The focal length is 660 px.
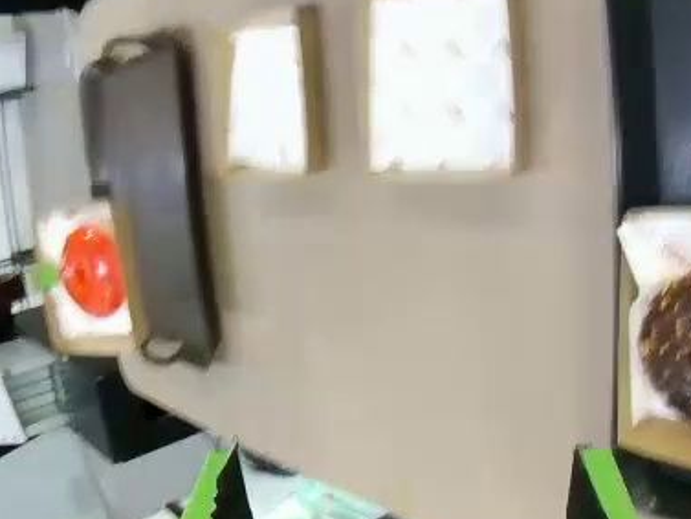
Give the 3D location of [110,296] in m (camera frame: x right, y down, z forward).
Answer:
(-0.220, 0.033, 0.596)

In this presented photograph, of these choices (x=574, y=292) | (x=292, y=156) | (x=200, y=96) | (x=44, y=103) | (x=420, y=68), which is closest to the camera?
(x=574, y=292)

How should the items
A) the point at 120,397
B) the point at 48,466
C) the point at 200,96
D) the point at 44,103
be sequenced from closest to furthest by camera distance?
1. the point at 200,96
2. the point at 120,397
3. the point at 44,103
4. the point at 48,466

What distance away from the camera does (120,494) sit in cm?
396.8

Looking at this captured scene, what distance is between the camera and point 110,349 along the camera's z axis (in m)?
0.619

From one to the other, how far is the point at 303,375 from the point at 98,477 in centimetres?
399.1

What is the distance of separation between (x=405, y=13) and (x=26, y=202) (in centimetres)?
390.1

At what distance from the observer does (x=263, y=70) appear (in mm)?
607

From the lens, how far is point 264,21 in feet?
1.894

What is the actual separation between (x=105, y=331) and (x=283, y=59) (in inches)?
12.02

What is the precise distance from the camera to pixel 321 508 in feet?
3.007

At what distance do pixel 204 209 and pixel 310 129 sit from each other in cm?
21.8

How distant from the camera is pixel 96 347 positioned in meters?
0.626

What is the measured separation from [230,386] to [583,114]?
528 millimetres

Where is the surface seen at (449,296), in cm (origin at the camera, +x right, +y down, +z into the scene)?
(7.9, 2.8, 50.1)

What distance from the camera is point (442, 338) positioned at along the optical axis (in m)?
0.514

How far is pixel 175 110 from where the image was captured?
28.81 inches

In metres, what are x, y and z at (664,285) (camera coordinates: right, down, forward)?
(0.175, 0.013, 0.337)

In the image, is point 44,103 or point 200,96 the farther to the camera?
point 44,103

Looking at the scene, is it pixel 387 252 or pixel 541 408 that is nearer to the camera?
pixel 541 408

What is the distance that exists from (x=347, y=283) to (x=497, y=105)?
21.9cm

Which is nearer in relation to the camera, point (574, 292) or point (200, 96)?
point (574, 292)

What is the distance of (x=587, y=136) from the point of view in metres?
0.393
